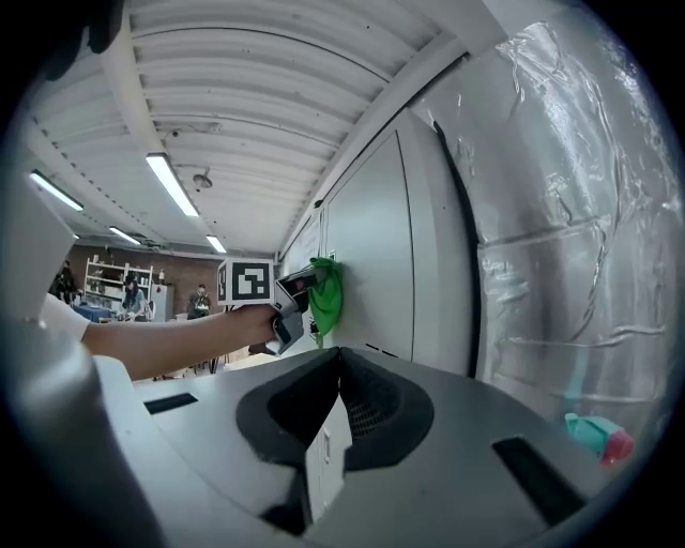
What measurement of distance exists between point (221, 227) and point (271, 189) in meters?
2.00

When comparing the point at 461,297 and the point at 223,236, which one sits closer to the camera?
the point at 461,297

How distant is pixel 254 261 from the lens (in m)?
0.21

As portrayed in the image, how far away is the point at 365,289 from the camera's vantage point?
0.25m

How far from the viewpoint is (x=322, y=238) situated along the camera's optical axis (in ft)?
1.45

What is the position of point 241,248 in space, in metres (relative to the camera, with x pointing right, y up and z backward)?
(-3.164, 0.711, -4.586)

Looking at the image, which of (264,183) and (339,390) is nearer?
(339,390)

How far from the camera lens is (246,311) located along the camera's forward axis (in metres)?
0.21

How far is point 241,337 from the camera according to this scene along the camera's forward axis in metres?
0.21

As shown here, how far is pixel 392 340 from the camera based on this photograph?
185mm

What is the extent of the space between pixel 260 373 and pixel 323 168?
192.6 cm

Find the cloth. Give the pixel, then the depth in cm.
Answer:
(328, 295), 31.0 cm

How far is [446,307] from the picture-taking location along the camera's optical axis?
0.14m

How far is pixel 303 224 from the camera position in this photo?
8.448ft

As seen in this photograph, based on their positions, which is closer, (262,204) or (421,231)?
(421,231)

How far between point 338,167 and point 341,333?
149.2 cm

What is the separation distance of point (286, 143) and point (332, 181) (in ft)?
1.89

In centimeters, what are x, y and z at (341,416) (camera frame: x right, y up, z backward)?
(0.0, -29.4, -26.2)
